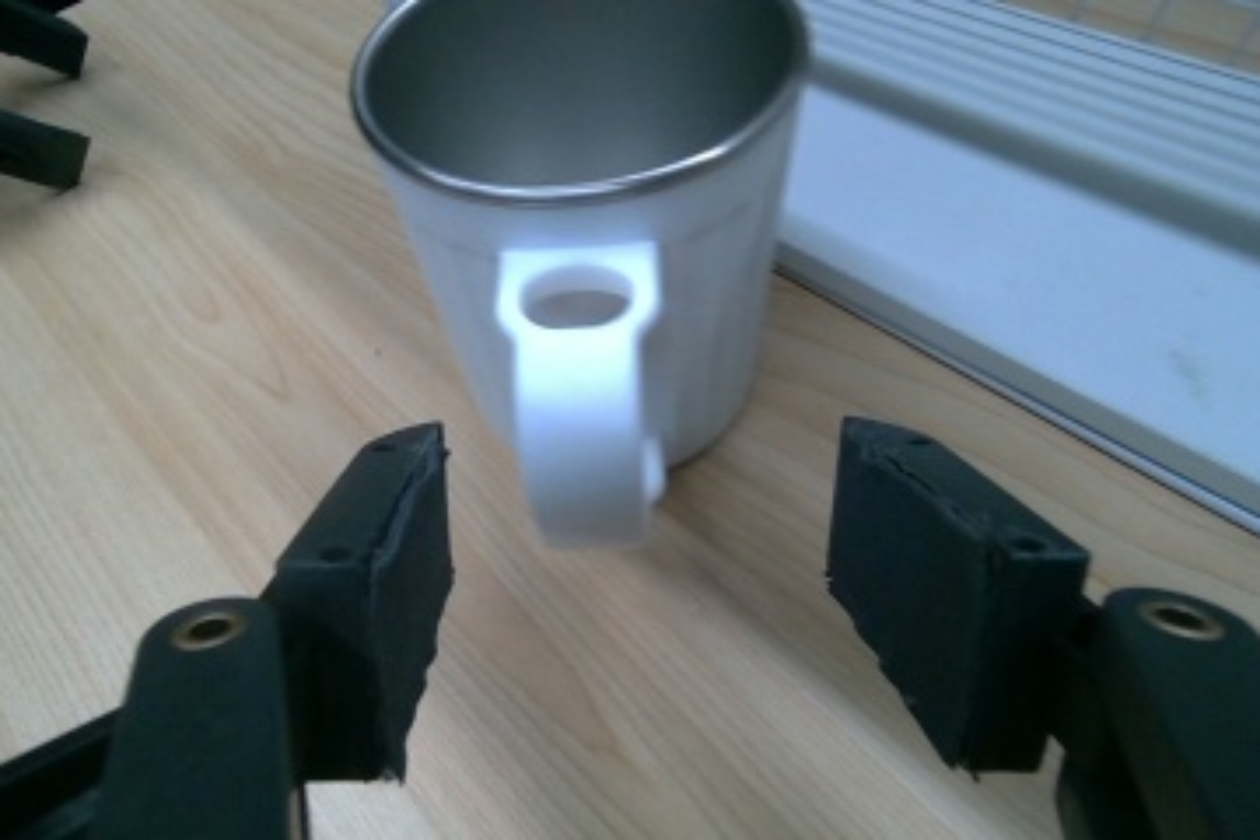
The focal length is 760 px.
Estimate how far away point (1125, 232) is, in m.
0.21
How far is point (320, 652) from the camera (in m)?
0.07
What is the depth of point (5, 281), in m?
0.28
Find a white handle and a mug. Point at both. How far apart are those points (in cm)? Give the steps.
White handle: pixel (579, 292), depth ~ 13.4 cm
Mug: pixel (502, 96), depth ~ 16.7 cm
Difference across the image ~ 5.2 cm
Depth difference = 16.7 - 13.4 = 3.3 cm
Straight-line distance = sqrt(difference across the image**2 + depth difference**2) = sqrt(5.2**2 + 3.3**2) = 6.2 cm
